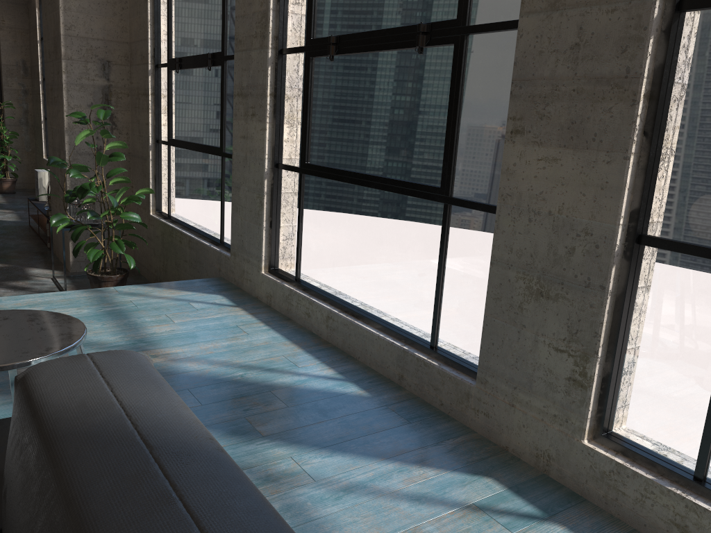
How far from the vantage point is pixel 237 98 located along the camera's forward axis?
376cm

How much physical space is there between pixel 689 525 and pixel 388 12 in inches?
84.9

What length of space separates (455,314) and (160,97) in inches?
150

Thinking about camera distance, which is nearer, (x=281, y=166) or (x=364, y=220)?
(x=364, y=220)

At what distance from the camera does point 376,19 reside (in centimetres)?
269

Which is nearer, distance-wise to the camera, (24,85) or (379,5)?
(379,5)

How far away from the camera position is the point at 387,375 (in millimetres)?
2703

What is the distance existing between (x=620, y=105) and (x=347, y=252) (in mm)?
1570

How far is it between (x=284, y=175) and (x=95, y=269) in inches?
80.6

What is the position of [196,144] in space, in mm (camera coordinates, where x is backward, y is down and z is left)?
(-4574, -910, 1184)

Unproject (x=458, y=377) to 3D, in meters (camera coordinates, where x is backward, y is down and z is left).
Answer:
(-2.33, 0.42, -0.39)

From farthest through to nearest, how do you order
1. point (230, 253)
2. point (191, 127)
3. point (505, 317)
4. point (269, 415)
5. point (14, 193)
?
point (14, 193) → point (191, 127) → point (230, 253) → point (269, 415) → point (505, 317)

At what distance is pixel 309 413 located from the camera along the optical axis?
2.32 m

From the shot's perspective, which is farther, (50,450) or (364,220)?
(364,220)

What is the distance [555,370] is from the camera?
196 centimetres

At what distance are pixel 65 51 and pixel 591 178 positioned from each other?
16.5 feet

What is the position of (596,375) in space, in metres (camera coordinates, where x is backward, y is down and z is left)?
(-1.85, 0.33, -0.72)

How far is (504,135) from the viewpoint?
2146mm

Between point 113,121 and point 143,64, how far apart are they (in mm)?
680

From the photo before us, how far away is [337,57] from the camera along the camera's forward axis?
9.73ft

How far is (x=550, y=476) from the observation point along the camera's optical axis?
2.00m

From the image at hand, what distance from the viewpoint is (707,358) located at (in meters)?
1.63

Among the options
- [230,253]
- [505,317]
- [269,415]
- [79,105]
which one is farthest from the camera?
[79,105]
